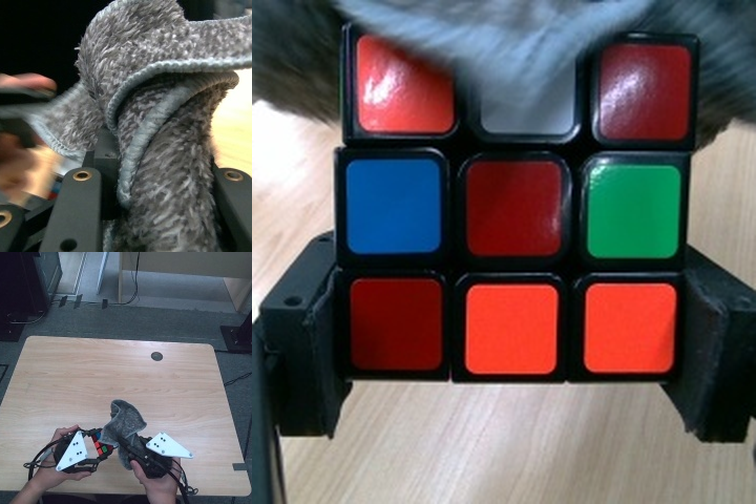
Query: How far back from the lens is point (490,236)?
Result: 0.083 meters.
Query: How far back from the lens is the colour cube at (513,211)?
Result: 0.082 meters.
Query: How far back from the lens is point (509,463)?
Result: 0.191 meters.
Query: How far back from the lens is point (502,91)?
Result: 0.079 meters.
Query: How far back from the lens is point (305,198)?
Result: 0.363 meters.
